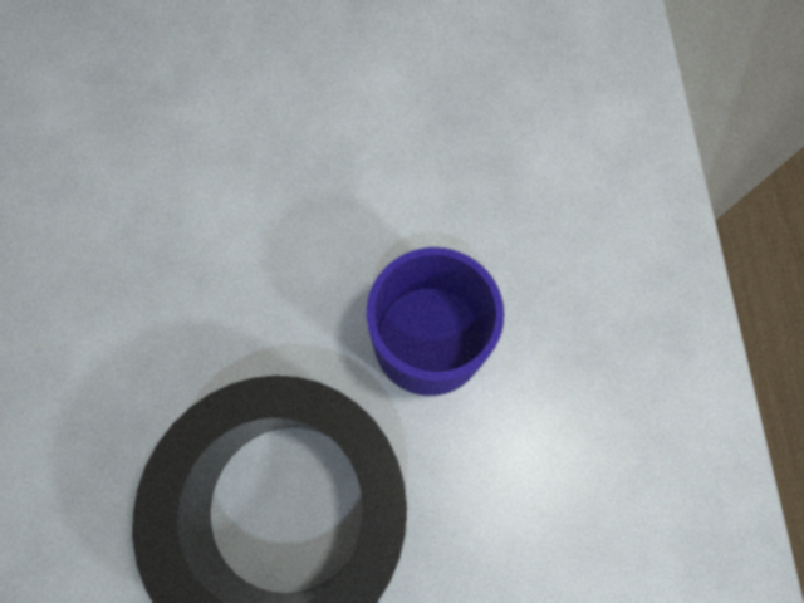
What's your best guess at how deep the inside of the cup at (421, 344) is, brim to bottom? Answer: roughly 4.8 cm
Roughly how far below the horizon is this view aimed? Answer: roughly 74°
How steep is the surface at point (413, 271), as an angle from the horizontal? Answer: roughly 89°
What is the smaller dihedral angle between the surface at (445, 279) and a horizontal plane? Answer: roughly 89°
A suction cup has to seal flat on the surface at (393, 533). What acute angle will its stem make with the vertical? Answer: roughly 0°
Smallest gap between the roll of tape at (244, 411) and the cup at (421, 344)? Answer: roughly 2.1 cm
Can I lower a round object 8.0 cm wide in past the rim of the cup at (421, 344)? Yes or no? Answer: no
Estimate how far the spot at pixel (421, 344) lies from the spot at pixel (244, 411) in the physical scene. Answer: roughly 9.5 cm
